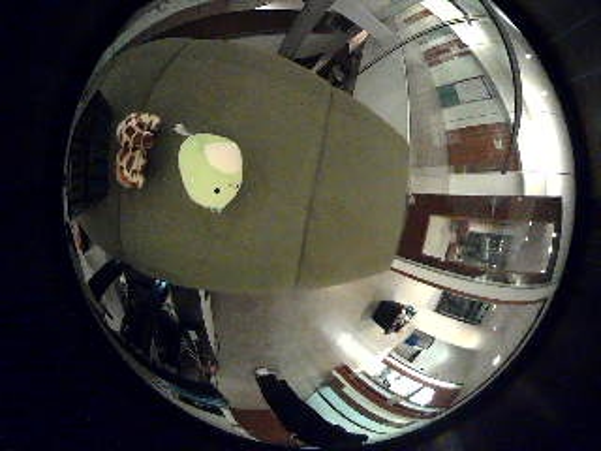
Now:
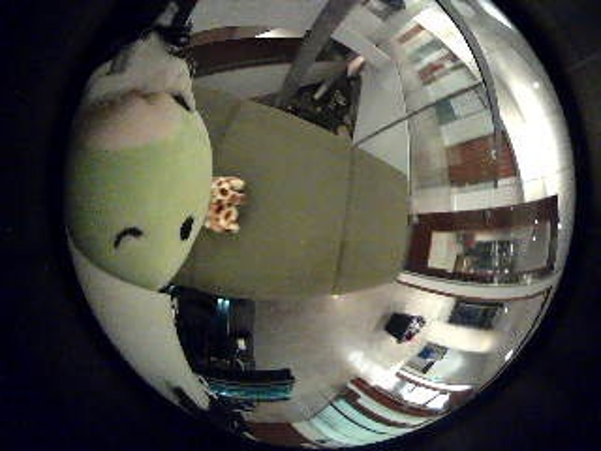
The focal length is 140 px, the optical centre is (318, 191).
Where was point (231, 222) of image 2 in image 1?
[134, 173]
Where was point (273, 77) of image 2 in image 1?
[269, 47]
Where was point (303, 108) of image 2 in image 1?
hidden
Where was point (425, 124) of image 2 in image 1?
[427, 105]
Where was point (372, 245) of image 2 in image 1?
[356, 223]
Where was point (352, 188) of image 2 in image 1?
[327, 138]
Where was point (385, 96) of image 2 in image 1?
[386, 70]
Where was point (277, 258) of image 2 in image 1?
[201, 231]
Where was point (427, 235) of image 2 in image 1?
[422, 218]
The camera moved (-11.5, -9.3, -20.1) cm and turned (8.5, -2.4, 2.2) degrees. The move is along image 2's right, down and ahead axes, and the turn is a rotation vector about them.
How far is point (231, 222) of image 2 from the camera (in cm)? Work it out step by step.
In image 1: (134, 173)
Lens distortion: too large to triangulate
Estimated depth ≈ 35.3 cm
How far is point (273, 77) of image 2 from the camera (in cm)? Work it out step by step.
In image 1: (269, 47)
Lens distortion: too large to triangulate
Estimated depth ≈ 369.7 cm
